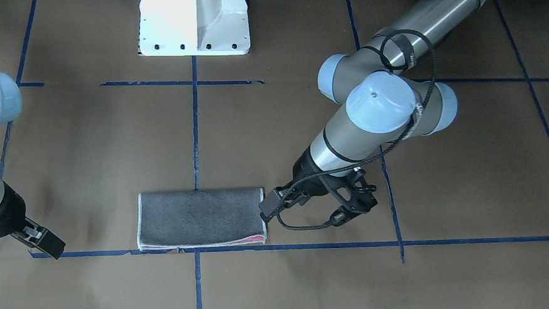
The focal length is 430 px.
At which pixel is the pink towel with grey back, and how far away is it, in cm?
(168, 220), 84.6 cm
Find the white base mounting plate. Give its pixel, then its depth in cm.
(183, 11), 99.9 cm
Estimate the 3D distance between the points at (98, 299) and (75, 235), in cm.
13.6
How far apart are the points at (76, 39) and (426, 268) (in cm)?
92.3
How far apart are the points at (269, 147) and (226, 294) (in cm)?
33.1
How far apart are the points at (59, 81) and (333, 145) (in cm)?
66.9
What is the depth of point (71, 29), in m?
1.046
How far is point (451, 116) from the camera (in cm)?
62.9
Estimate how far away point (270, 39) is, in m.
1.062
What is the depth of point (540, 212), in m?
0.892
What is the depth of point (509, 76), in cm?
105.1
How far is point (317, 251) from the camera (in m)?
0.842
